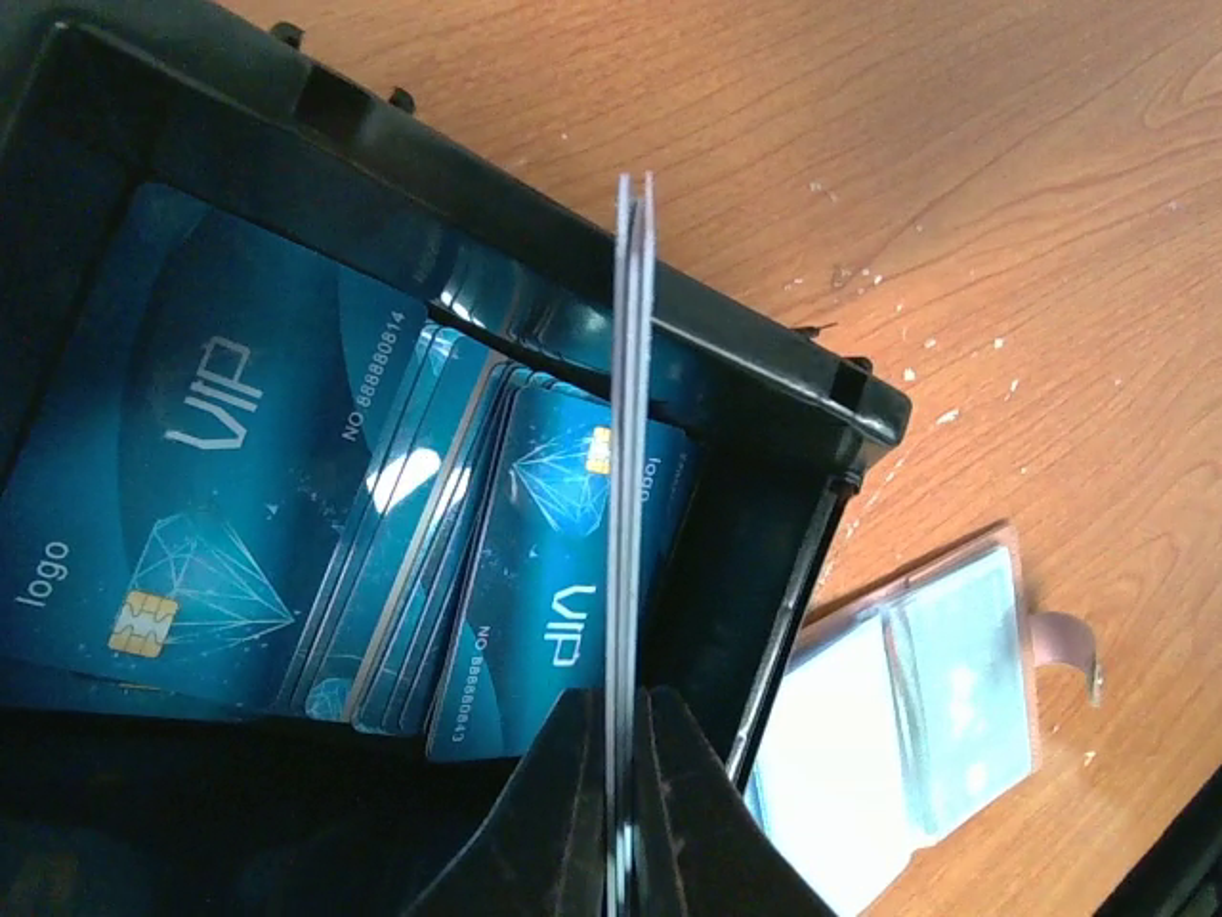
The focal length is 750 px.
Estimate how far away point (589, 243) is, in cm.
10.5
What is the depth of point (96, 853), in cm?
11.6
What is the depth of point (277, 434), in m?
0.141
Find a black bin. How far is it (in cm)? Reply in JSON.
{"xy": [260, 816], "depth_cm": 13.6}
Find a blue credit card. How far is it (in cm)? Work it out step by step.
Pixel: (214, 411)
Opposite edges: (104, 677), (286, 242)
Span in the image = sqrt((286 - 104)^2 + (677 - 242)^2) = 472 px
Physical span: about 8.5 cm
Distance = focal length * physical span / span in the image = 750 * 8.5 / 472 = 13.5 cm
